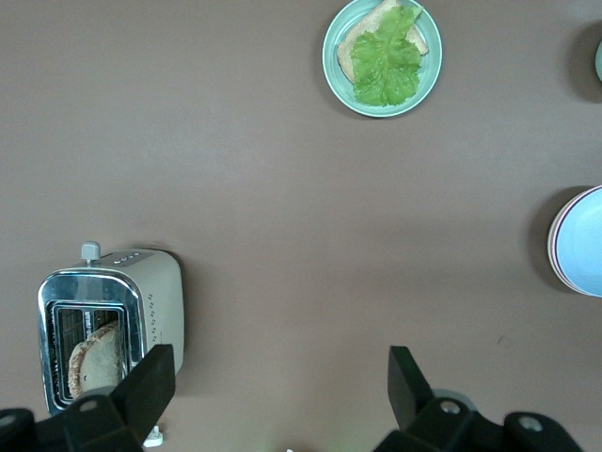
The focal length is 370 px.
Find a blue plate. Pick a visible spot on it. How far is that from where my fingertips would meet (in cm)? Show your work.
Where the fingertips would meet: pixel (281, 368), depth: about 16.4 cm
Blue plate: pixel (585, 243), depth: about 64.7 cm
Forward = object depth - fingertip depth = 64.7 - 16.4 = 48.3 cm
Right of the fingertips: about 51.5 cm
Down from the fingertips: about -3.8 cm
Total distance = sqrt(forward^2 + right^2 + down^2) = sqrt(48.3^2 + 51.5^2 + (-3.8)^2) = 70.7 cm
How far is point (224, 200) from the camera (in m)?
0.668
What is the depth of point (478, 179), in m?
0.652
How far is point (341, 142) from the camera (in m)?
0.649
